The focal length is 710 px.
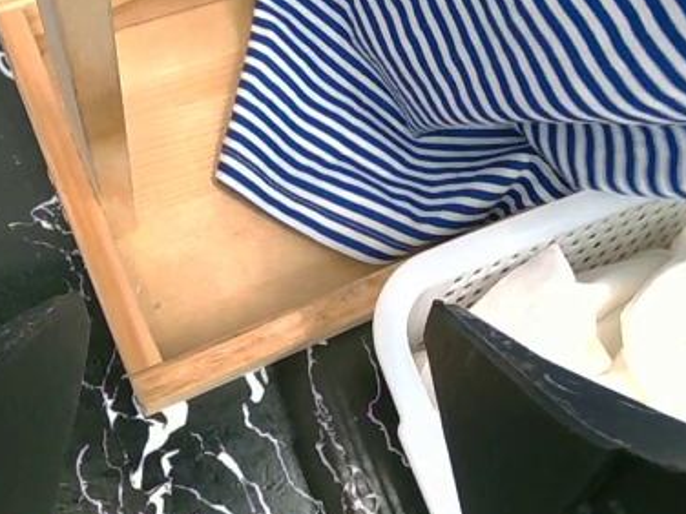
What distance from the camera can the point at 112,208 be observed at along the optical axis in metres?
0.344

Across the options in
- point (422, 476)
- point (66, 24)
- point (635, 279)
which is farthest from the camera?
point (635, 279)

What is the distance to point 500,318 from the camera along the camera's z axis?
33.0 centimetres

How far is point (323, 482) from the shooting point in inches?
14.71

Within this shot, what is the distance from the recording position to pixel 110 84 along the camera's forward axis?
0.777 feet

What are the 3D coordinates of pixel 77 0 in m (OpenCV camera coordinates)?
(-0.074, -0.072, 0.190)

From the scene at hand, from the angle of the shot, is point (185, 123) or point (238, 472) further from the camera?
point (185, 123)

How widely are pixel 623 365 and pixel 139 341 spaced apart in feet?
0.695

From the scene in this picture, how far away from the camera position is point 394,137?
0.379 m

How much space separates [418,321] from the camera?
32.6 centimetres

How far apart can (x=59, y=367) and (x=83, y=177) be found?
9.28 inches

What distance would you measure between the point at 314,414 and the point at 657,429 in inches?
12.05

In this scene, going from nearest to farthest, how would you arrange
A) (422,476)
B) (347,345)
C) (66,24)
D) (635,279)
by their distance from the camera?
(66,24) → (422,476) → (635,279) → (347,345)

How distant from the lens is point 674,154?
0.924 feet

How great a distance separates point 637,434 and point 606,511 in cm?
1.1

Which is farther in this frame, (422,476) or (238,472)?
(238,472)

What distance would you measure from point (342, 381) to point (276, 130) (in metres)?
0.142

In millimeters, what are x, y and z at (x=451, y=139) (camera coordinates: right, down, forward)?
(55, -60, 368)

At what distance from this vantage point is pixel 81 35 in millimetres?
205

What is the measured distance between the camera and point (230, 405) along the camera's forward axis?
1.225 ft

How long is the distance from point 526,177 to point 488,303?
2.85 inches

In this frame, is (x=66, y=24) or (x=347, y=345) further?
(x=347, y=345)

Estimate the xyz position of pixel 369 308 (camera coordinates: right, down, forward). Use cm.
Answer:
(1.2, 2.5, 35.5)
